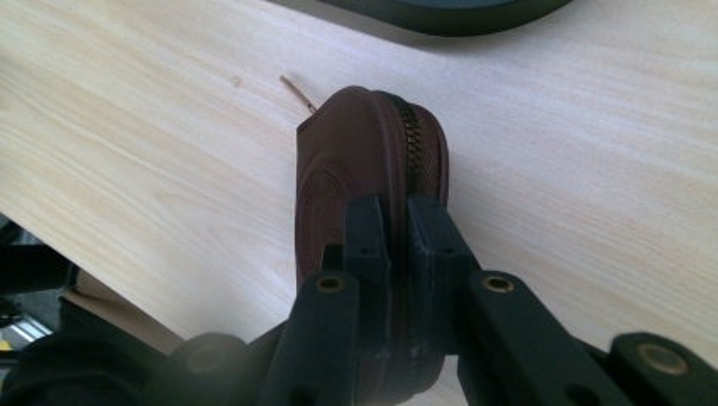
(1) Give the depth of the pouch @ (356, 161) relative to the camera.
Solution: about 139mm
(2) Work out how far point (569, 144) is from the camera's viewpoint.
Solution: about 152mm
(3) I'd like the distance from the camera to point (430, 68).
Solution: about 165mm
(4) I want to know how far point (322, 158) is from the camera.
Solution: about 166mm
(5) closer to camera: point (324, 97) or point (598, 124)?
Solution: point (598, 124)
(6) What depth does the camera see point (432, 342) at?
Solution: about 81mm
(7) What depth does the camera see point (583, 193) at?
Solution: about 152mm
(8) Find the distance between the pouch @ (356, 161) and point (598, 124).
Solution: about 100mm
